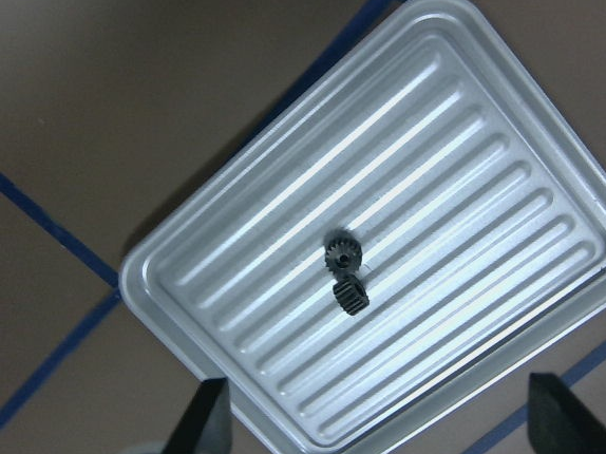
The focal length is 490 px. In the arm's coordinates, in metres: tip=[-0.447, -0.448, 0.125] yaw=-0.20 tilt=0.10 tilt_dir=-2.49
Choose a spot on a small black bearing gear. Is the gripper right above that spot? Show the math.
Small black bearing gear: pixel (351, 294)
Where the gripper would land: (375, 265)
Offset right in the picture: about -0.014 m
Offset up in the picture: about -0.012 m
Picture right, in the arm's axes = (cos(yaw), sin(yaw)) = (cos(-0.20), sin(-0.20)) = (0.980, -0.199)
Picture up, in the arm's axes = (-sin(yaw), cos(yaw)) = (0.199, 0.980)
Move = offset right * picture right + offset up * picture up = -0.014 * (0.980, -0.199) + (-0.012) * (0.199, 0.980) = (-0.016, -0.009) m
New position = tip + move = (-0.447, -0.448) + (-0.016, -0.009) = (-0.463, -0.457) m
Distance to move = sqrt((-0.016)^2 + (-0.009)^2) = 0.018 m
Lined up (within 0.02 m)? 0.018 < 0.02, so yes
